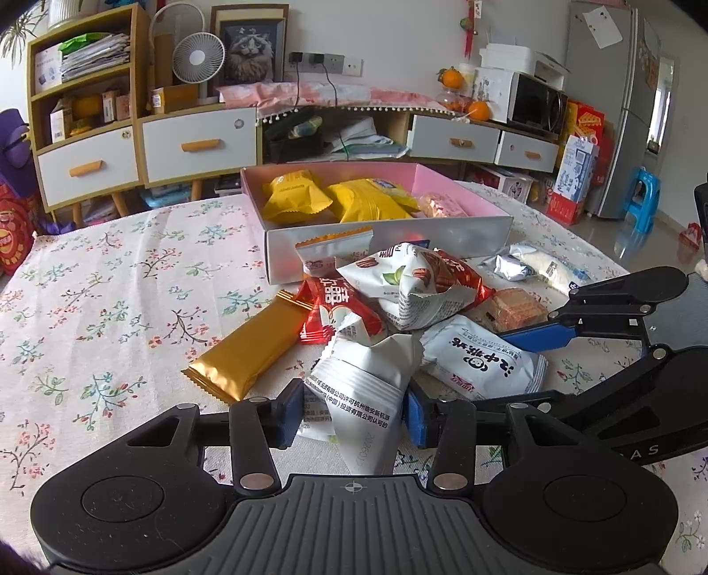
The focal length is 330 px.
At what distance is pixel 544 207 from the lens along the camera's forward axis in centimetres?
158.2

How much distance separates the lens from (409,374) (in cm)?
13.2

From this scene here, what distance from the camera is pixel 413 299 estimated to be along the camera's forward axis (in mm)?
181

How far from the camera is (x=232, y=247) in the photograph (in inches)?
12.03

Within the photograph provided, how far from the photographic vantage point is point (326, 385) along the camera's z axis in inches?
4.90

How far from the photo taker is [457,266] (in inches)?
9.01

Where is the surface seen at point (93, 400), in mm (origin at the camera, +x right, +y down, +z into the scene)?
(-166, 59, 154)

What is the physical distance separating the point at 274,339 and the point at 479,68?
1673 mm

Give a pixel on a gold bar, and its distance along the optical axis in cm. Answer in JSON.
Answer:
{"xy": [248, 349], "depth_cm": 18.9}

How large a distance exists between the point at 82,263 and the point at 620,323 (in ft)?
1.542

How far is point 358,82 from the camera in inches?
46.18

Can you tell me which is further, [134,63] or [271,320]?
[134,63]

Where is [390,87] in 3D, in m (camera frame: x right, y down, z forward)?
(0.155, -0.965, 1.224)

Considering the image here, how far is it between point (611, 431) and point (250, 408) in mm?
131

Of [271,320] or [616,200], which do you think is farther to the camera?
[616,200]

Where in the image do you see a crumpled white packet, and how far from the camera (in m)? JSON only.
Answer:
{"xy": [367, 380], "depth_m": 0.123}

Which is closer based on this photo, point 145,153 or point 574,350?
point 574,350

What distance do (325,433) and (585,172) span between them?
1.775 meters

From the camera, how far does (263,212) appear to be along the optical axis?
30.1 cm
